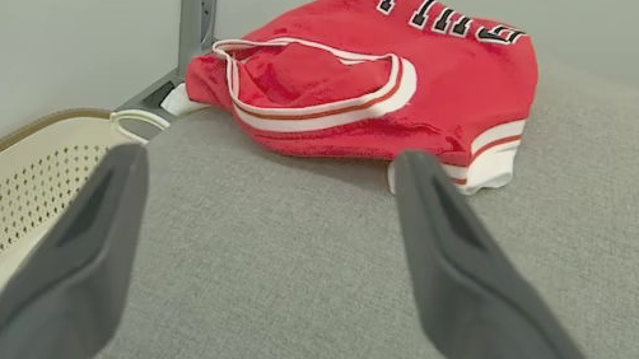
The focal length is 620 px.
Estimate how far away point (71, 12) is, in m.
0.773
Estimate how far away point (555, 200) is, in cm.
39.3
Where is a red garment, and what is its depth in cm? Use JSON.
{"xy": [373, 77], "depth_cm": 40.6}
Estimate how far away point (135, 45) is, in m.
0.924
